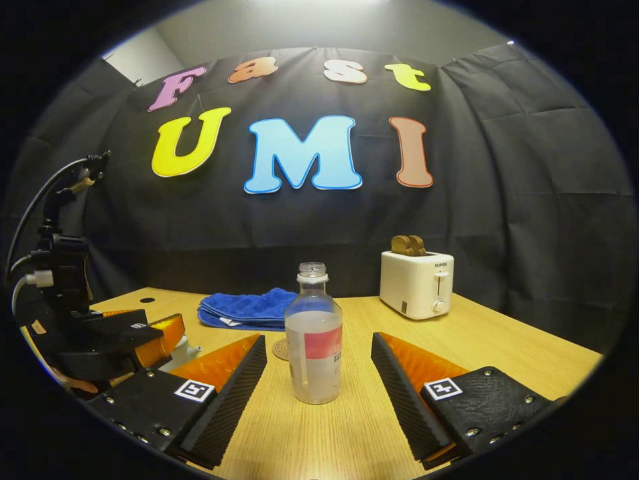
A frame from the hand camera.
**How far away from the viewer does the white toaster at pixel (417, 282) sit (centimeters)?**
roughly 41.4 cm

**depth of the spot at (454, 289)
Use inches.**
roughly 24.2 in

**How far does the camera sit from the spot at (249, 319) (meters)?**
roughly 0.411 m

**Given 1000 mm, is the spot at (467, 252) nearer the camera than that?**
yes

